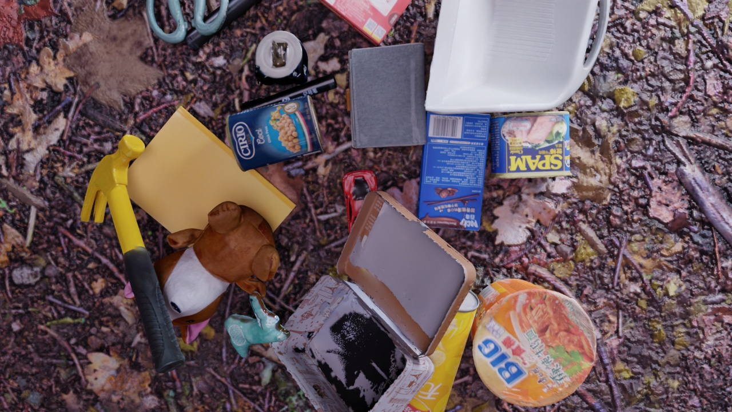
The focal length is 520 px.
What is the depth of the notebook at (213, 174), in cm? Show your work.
Endpoints: (158, 131), (274, 230)
True span ≈ 20.9 cm
Span in the image = √((274 − 158)² + (230 − 131)²) = 153 px
Depth = focal length × true span / span in the image = 520 × 20.9 / 153 = 71.0 cm
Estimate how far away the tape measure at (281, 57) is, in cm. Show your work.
Endpoints: (281, 30), (281, 84)
True span ≈ 7.0 cm
Span in the image = 84 − 30 = 54 px
Depth = focal length × true span / span in the image = 520 × 7.0 / 54 = 67.4 cm
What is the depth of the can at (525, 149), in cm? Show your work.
Endpoints: (490, 144), (569, 144)
True span ≈ 10.4 cm
Span in the image = 569 − 490 = 79 px
Depth = focal length × true span / span in the image = 520 × 10.4 / 79 = 68.5 cm
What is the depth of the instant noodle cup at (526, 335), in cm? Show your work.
Endpoints: (527, 281), (527, 406)
True span ≈ 16.5 cm
Span in the image = 406 − 281 = 125 px
Depth = focal length × true span / span in the image = 520 × 16.5 / 125 = 68.6 cm
